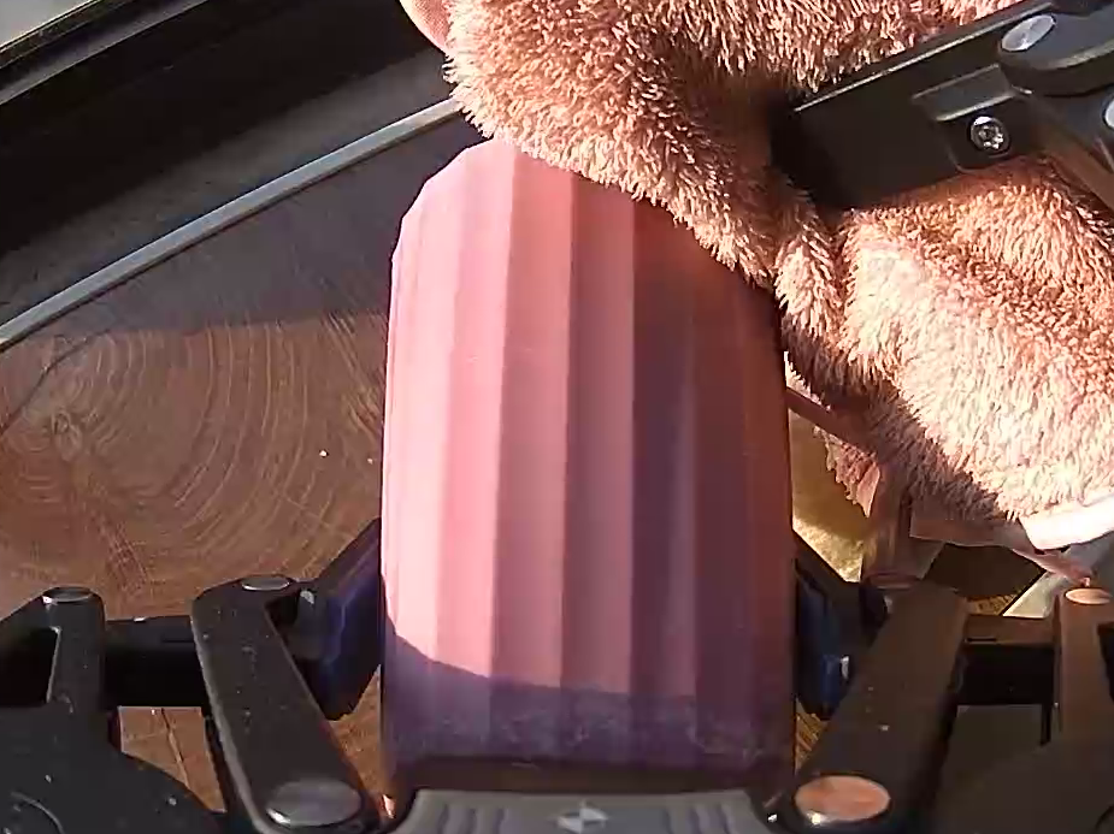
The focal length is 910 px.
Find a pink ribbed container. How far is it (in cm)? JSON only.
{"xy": [582, 468], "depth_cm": 9.6}
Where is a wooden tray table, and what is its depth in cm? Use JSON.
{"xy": [145, 423], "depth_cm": 25.3}
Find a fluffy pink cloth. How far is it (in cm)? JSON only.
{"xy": [709, 25], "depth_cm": 11.2}
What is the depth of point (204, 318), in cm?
27.9
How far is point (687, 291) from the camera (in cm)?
10.9
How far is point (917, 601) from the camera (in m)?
0.09
